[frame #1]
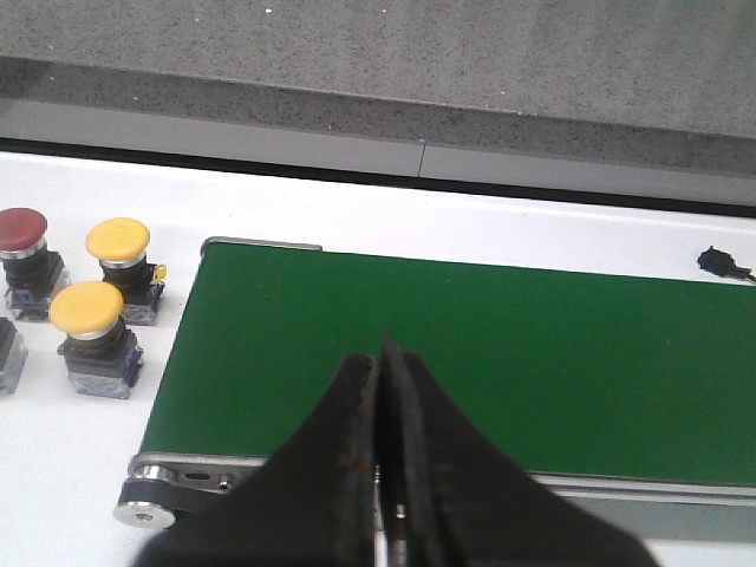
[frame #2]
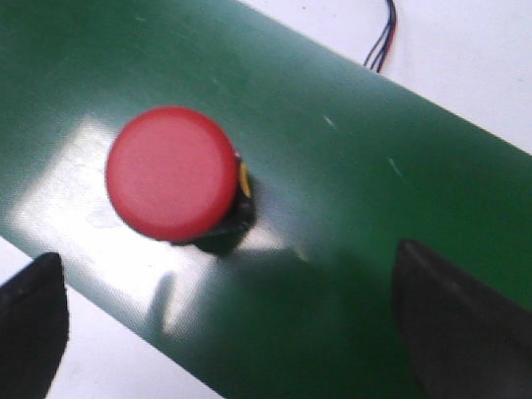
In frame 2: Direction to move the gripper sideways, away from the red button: right.
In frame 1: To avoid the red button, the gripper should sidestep right.
